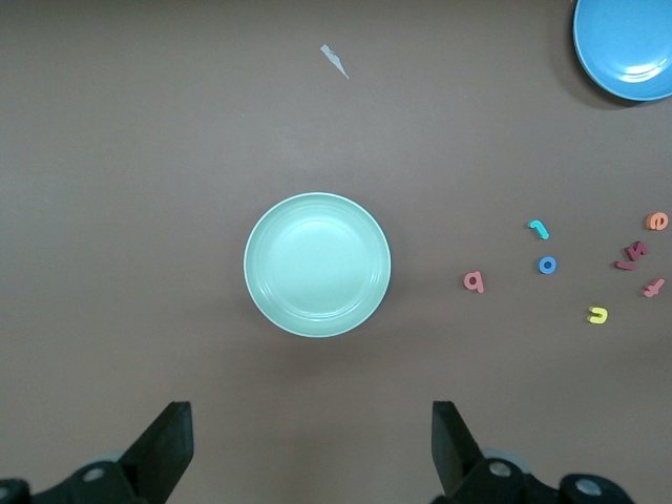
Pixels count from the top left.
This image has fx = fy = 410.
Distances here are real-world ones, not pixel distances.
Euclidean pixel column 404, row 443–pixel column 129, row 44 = 680 mm.
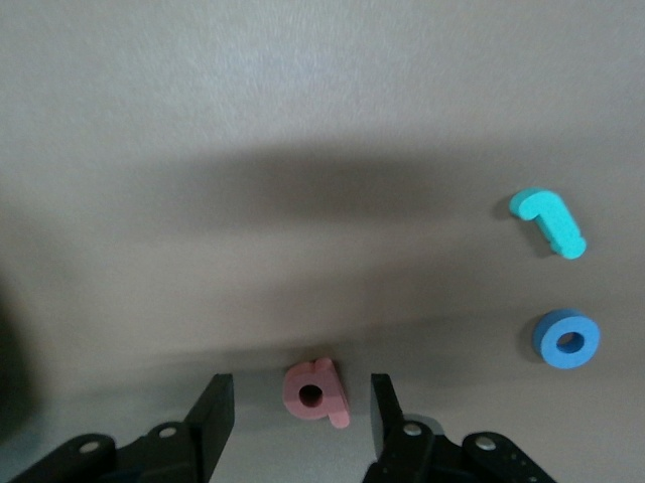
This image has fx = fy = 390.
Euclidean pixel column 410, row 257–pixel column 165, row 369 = 115 mm.
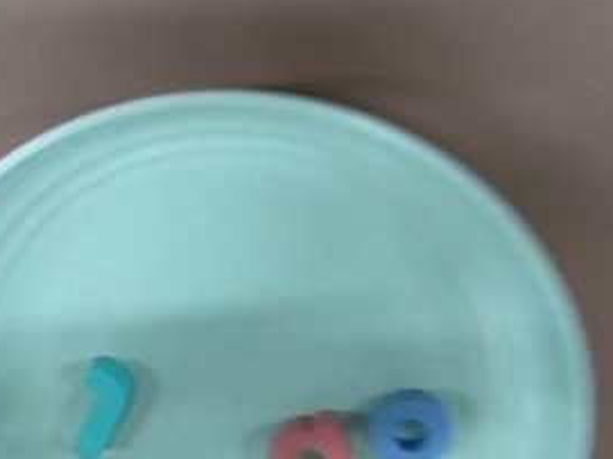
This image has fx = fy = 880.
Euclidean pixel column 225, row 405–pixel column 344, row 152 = 90 mm.
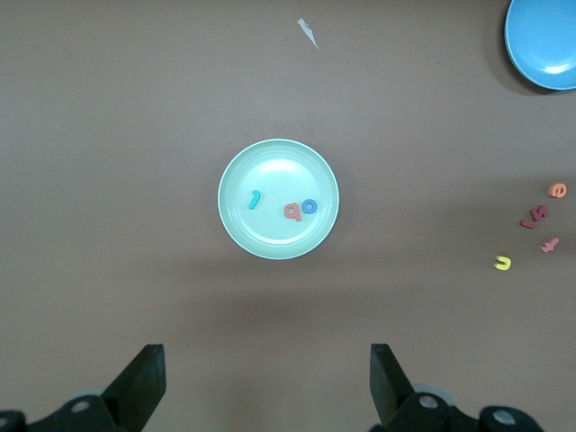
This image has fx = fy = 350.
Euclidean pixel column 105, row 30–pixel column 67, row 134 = 180 mm.
